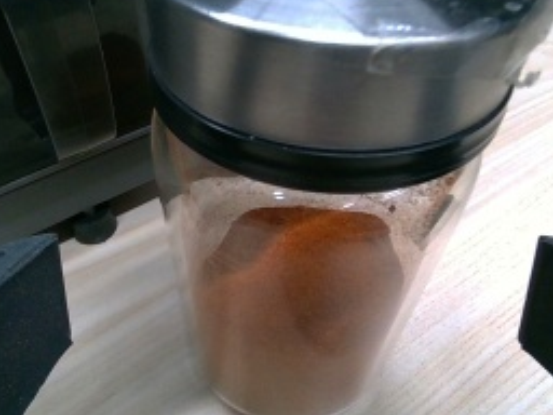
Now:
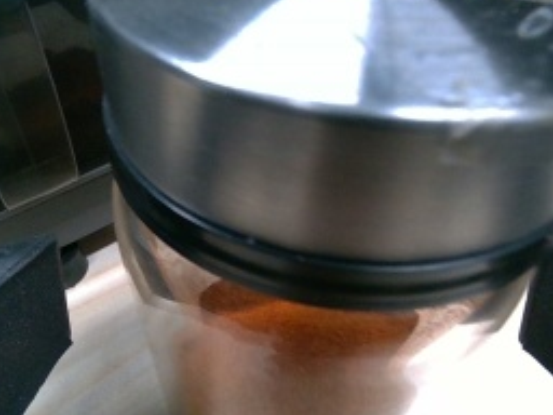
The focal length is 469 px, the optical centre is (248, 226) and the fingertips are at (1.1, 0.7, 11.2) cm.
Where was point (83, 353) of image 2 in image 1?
[113, 294]
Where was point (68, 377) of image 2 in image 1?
[99, 314]
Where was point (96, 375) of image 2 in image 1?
[124, 313]
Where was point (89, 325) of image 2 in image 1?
[120, 272]
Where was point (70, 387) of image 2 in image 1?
[101, 323]
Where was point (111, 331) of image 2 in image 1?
[138, 277]
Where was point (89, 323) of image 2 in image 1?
[119, 270]
